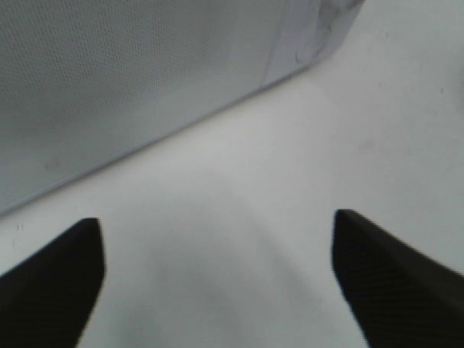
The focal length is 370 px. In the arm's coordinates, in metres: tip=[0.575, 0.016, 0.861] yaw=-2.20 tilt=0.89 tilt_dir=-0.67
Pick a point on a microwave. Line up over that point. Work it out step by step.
Microwave: pixel (85, 82)
Going straight down, the gripper lands at: (200, 324)
Offset right in the image ≈ -0.072 m
Offset up in the image ≈ 0.113 m
Image right, in the arm's axes = (cos(yaw), sin(yaw)) = (cos(-2.20), sin(-2.20)) = (-0.589, -0.808)
Image up, in the arm's axes = (-sin(yaw), cos(yaw)) = (0.808, -0.589)
Move = offset right × image right + offset up × image up = -0.072 × (-0.589, -0.808) + 0.113 × (0.808, -0.589) = (0.134, -0.008) m
Goal = tip + move = (0.575, 0.016) + (0.134, -0.008) = (0.709, 0.008) m
Length of the move = √(0.134² + (-0.008)²) = 0.134 m
Lined up before the move (within 0.02 m)? 0.134 ≥ 0.02, so no
